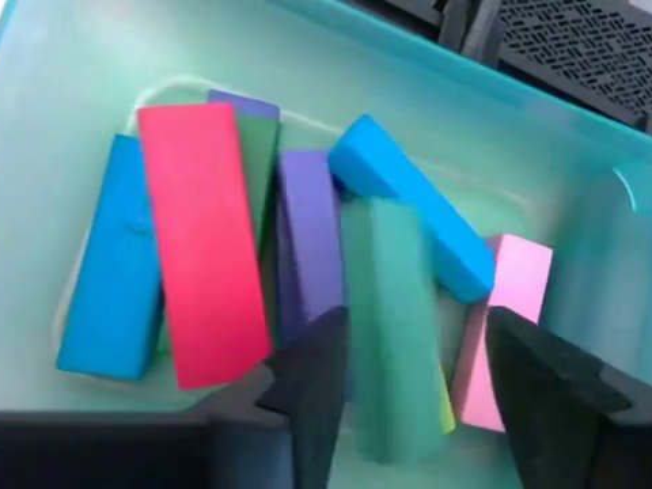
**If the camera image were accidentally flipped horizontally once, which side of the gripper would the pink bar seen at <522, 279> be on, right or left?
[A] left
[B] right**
[A] left

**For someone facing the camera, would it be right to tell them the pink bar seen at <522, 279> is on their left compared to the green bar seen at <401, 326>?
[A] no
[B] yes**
[B] yes

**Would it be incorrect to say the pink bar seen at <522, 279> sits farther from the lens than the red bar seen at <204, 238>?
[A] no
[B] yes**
[A] no

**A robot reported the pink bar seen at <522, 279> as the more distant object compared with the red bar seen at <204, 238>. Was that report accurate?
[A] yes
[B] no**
[A] yes

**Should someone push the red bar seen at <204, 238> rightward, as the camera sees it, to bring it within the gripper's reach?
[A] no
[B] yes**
[B] yes

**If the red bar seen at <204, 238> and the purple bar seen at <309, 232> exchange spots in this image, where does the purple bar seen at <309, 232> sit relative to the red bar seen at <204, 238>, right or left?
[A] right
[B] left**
[B] left

